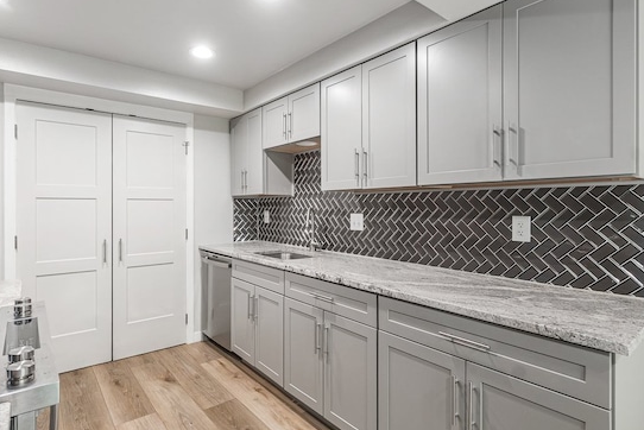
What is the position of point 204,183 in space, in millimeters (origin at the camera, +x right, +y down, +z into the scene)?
(-1189, -314, 3717)

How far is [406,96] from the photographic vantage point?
2.18 metres

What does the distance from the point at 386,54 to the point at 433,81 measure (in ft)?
1.35

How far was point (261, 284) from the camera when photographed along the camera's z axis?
2736mm

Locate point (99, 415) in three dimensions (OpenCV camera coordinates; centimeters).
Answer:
(-144, 130, 229)

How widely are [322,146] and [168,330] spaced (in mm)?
2299

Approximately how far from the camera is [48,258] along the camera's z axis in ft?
9.40

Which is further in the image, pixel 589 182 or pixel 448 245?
pixel 448 245

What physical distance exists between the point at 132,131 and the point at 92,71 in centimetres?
60

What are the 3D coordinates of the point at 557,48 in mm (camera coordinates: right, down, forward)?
(972, -688, 1622)

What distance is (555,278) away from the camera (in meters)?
1.87

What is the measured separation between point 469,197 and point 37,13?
9.06 ft

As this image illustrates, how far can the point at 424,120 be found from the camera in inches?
82.3

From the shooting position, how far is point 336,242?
3.15 meters

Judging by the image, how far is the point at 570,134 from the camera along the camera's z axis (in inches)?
62.3

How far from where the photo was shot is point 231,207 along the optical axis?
3.92 m

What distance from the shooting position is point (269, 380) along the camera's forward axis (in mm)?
2778

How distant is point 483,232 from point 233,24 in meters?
1.96

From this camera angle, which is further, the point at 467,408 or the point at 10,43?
the point at 10,43

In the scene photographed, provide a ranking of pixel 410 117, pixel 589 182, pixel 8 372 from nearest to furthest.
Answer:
pixel 8 372 → pixel 589 182 → pixel 410 117

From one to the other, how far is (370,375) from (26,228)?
2788 millimetres

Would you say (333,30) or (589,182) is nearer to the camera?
(589,182)

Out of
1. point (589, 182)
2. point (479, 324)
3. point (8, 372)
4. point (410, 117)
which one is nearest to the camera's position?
point (8, 372)
